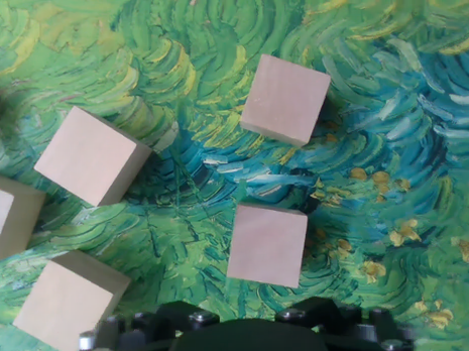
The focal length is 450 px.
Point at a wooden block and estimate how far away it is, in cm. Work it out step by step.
Pixel: (94, 157)
Endpoints: (55, 135), (130, 183)
Size in pixels = √((130 - 55)² + (183 - 135)²) = 89 px
Physical size ≈ 7.3 cm
Distance from the camera = focal length × physical size / size in pixels = 450 × 7.3 / 89 = 36.9 cm
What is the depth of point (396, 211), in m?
0.426
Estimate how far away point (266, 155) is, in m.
0.425
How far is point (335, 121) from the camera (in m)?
0.426
